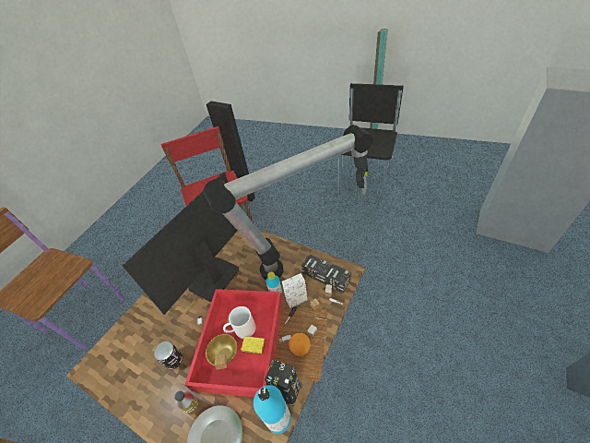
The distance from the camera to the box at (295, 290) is 1.29 m.
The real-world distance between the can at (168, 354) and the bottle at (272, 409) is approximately 0.51 m.
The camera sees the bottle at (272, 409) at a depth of 0.88 m.
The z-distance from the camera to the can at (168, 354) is 1.17 m.
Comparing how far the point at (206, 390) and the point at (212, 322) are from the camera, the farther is the point at (212, 322).
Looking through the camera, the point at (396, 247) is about 2.38 m away.
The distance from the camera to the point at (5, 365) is 2.03 m.
